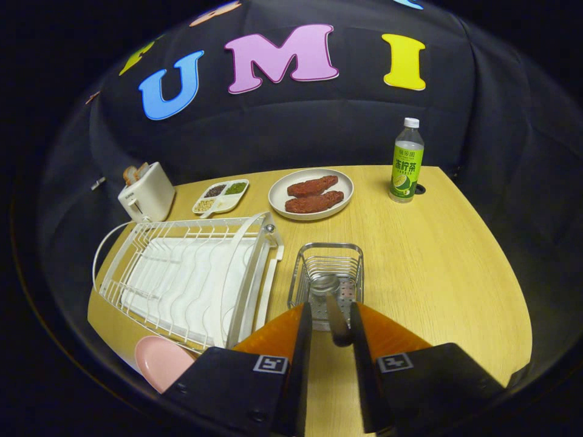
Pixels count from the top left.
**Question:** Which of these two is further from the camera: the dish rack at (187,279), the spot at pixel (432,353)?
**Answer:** the dish rack at (187,279)

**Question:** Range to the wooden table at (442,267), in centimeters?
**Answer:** approx. 23.8 centimeters

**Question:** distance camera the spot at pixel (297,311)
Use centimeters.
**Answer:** approx. 12.5 centimeters

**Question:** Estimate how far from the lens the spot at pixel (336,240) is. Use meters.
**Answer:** approx. 0.340 meters

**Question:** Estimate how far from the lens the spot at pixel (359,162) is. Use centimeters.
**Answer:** approx. 63.7 centimeters

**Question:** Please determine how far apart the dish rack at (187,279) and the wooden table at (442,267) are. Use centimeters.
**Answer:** approx. 44.0 centimeters

